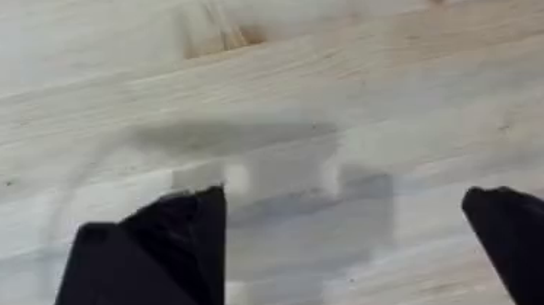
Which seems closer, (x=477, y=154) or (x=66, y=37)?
(x=66, y=37)

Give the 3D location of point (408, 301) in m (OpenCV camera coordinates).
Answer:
(0.122, 0.135, 0.489)

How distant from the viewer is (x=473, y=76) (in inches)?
19.65

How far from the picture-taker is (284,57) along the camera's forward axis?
0.48 metres

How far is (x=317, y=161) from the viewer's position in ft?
1.58

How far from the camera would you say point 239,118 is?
1.561 feet

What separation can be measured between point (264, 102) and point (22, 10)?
230 millimetres

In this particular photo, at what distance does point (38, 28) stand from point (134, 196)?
0.17m

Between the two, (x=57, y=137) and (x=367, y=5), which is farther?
(x=367, y=5)

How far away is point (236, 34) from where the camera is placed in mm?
477

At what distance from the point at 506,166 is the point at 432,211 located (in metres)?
0.08

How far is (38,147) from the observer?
45.6 centimetres

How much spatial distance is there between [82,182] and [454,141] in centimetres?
33.7

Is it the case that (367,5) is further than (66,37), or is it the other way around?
(367,5)

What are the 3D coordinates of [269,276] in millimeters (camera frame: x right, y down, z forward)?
(-2, 112, 476)

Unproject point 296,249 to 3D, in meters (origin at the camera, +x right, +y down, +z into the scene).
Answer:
(0.021, 0.087, 0.479)

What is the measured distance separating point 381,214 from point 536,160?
14.9 cm

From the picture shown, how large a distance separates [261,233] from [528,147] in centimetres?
25.5

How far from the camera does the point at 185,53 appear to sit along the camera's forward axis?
471mm

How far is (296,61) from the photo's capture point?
1.581 ft

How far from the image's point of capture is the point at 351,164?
0.49 meters
